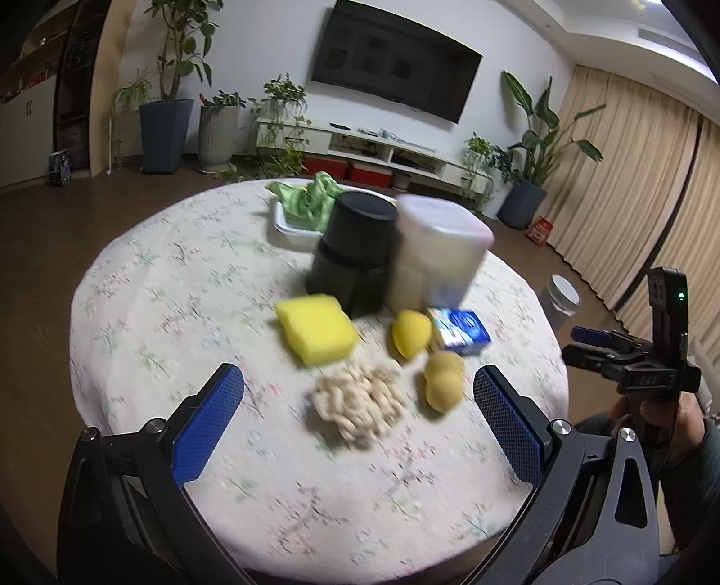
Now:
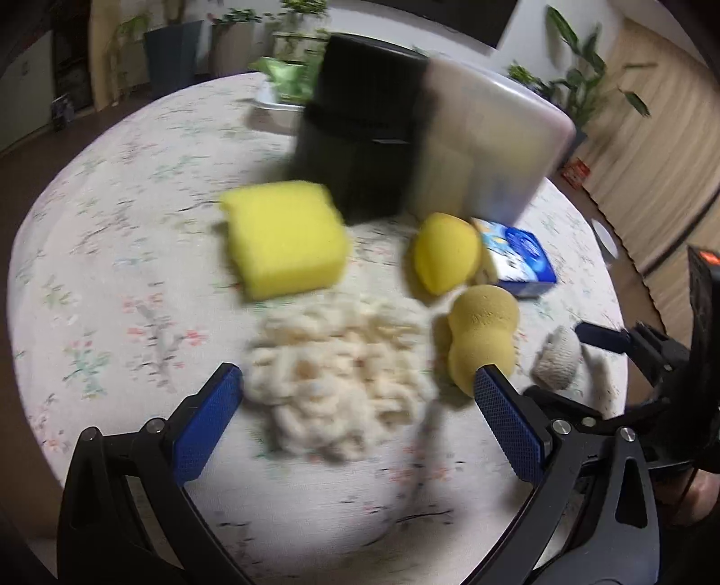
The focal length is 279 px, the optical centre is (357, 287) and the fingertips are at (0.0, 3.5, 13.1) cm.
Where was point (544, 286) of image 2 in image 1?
[481, 345]
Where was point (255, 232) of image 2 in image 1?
[304, 328]
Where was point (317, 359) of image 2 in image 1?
[354, 391]
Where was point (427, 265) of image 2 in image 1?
[400, 342]
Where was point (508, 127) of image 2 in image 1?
[445, 253]
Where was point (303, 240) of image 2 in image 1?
[332, 332]
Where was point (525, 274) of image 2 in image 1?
[463, 340]
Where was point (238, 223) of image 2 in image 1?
[291, 323]
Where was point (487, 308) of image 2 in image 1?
[444, 363]
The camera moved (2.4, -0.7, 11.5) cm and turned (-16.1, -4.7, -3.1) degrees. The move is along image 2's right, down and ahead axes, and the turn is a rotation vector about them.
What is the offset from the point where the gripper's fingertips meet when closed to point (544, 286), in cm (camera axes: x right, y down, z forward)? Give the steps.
Match in image 1: (481, 345)
Lens distortion: too large to triangulate
Depth by eye ≈ 17.3 cm
Right of the camera ≈ 13.9 cm
Down from the camera ≈ -0.1 cm
Offset = (right, down, depth) − fingertips = (13.9, -0.1, 17.3) − (0.0, 3.5, 13.1) = (13.9, -3.6, 4.2) cm
Would closing now pinch that exact spot? no
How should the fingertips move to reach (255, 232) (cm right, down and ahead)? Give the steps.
Match in image 1: (304, 328)
Lens distortion: small
With the camera's turn undone = (304, 328) rotated by (16.1, 4.7, 3.1) degrees = (328, 247)
Shift in x = 328 − 255 = 73 px
Pixels from centre = 328 − 357 = -29 px
Depth = (focal length × move right − pixels from centre × move ahead) / shift = (279 × 2.4 − (-29) × 11.5) / 73 = (669.6 − (-333.5)) / 73 = 1003.1 / 73 = 13.7 cm
Right of the camera ≈ -5.3 cm
Down from the camera ≈ -2.9 cm
Offset = (right, down, depth) − fingertips = (-5.3, -2.9, 13.7) − (0.0, 3.5, 13.1) = (-5.3, -6.4, 0.6) cm
Would closing now pinch that exact spot? no
